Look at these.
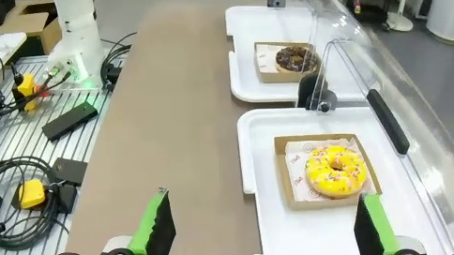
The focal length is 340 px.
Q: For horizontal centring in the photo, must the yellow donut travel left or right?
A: Left
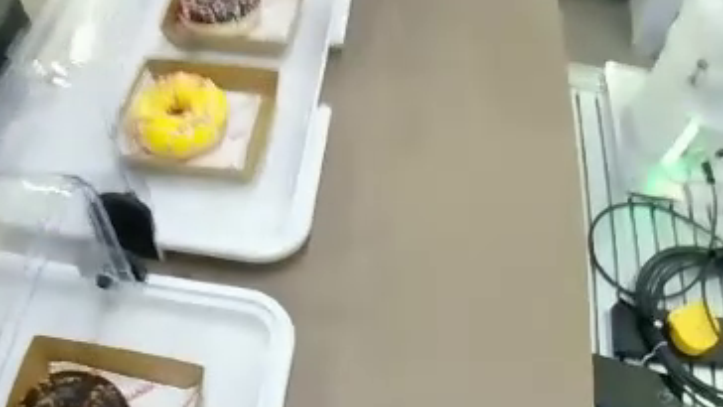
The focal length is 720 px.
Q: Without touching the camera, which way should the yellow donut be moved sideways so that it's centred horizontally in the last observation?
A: Right
